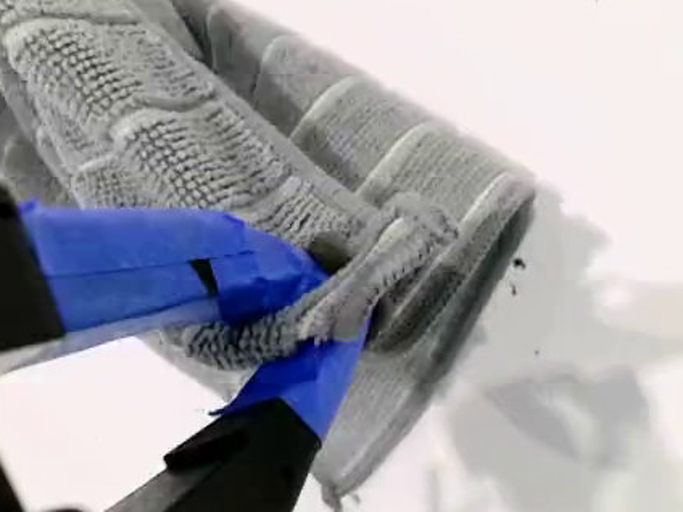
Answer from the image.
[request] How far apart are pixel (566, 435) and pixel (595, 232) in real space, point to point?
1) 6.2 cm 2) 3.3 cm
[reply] 1
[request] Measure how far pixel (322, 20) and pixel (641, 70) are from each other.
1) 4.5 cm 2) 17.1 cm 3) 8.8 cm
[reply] 3
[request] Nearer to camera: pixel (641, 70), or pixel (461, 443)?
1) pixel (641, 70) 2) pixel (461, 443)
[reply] 1
